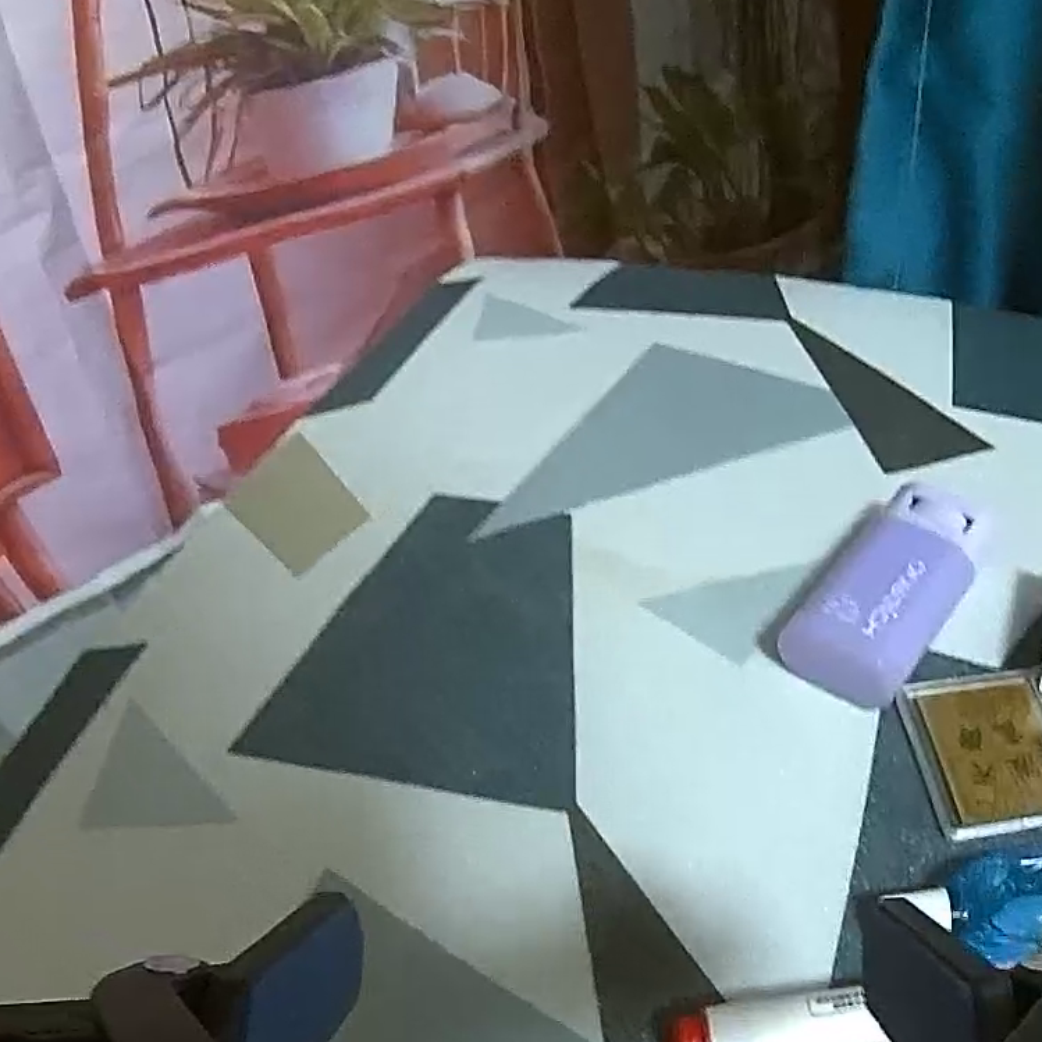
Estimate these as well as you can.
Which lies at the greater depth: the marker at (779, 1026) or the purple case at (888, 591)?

purple case

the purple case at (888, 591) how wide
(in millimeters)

41

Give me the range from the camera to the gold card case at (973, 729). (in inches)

12.0

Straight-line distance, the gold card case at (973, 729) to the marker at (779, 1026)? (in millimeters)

118

